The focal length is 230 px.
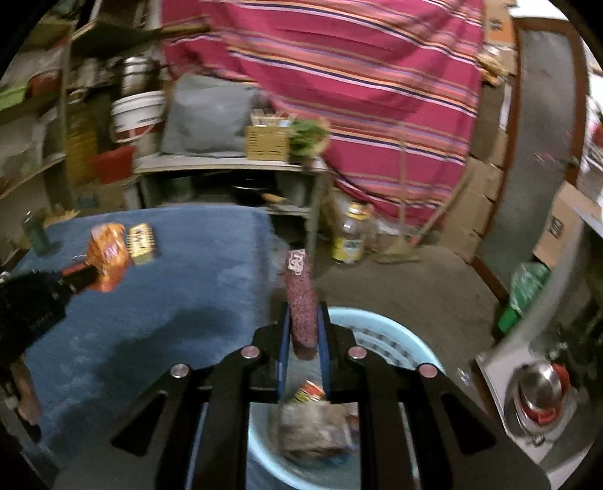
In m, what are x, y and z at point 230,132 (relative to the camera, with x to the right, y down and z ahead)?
(-0.272, -0.438, 0.776)

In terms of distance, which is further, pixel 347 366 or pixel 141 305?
pixel 141 305

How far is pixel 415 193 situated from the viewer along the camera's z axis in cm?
128.8

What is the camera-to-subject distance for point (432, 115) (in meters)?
1.037

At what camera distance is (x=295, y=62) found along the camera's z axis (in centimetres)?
85.8

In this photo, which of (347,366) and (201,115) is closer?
(347,366)

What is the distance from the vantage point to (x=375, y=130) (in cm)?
112.1

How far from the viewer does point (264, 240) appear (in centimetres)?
51.9

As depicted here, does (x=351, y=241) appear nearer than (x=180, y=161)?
No

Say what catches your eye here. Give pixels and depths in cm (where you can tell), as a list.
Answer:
- flat dark red packet (302,302): 11.3 cm
- green jar (36,234)
- white bucket (136,117): 74.2 cm
- striped red cloth (358,75): 91.3 cm
- yellow-labelled bottle (351,238): 114.4 cm
- basket (381,336): 30.9 cm

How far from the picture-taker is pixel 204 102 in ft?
2.347

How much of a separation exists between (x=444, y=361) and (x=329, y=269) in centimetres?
73.2

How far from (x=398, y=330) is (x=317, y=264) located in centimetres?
93.2

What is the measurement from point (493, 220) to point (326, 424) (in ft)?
4.943

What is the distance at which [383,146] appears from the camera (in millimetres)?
1160

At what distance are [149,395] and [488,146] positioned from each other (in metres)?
1.739

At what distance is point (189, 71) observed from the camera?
2.783 feet

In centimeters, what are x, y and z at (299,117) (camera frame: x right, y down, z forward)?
(-1.5, -64.3, 102.3)
